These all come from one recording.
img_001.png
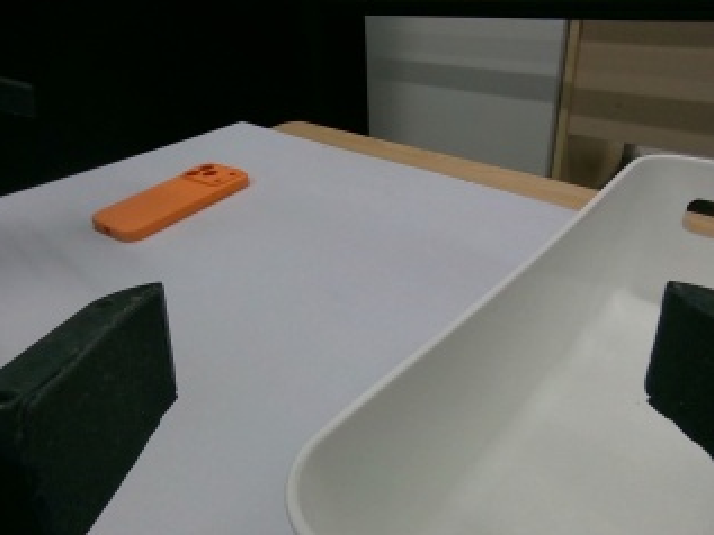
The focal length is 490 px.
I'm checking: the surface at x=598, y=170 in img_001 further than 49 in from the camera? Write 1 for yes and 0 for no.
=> 1
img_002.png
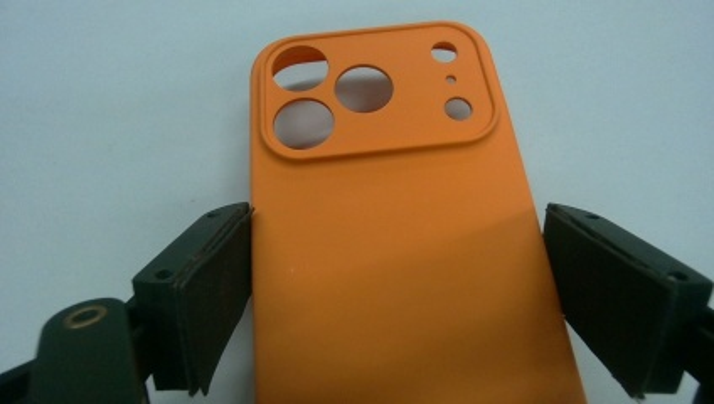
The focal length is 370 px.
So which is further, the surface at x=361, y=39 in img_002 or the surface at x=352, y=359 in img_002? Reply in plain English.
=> That would be the surface at x=361, y=39 in img_002.
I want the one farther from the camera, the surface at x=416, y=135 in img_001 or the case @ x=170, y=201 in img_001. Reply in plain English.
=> The surface at x=416, y=135 in img_001 is the more distant one.
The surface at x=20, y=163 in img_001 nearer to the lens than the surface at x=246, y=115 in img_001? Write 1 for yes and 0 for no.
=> 1
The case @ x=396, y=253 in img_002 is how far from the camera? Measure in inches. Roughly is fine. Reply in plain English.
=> Roughly 3 in from the viewpoint.
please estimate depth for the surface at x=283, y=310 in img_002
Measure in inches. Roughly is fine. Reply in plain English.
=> Around 3 in.
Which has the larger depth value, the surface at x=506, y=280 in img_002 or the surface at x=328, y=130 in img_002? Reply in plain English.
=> The surface at x=328, y=130 in img_002 sits farther back.
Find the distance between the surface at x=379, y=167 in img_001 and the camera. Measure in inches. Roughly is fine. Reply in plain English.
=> Somewhere near 22 in.
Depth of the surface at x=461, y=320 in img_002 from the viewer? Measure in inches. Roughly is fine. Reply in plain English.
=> The depth is 3 in.
